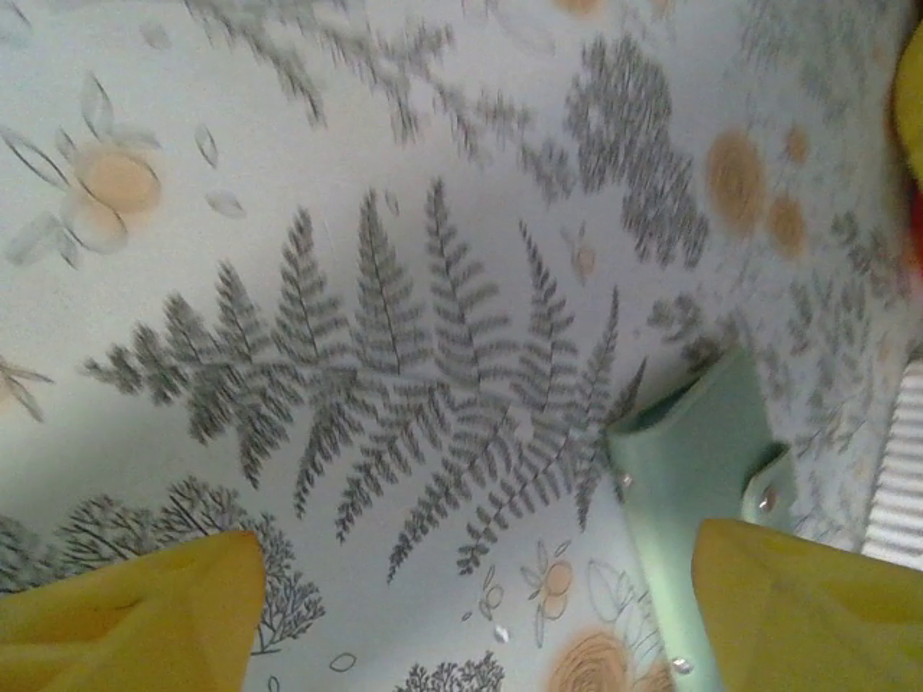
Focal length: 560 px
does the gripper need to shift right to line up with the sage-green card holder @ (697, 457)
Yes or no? Yes
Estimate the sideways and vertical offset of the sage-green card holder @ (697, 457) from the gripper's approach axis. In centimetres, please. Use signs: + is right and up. [7.3, -4.0]
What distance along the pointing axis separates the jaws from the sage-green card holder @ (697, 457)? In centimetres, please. 7.9
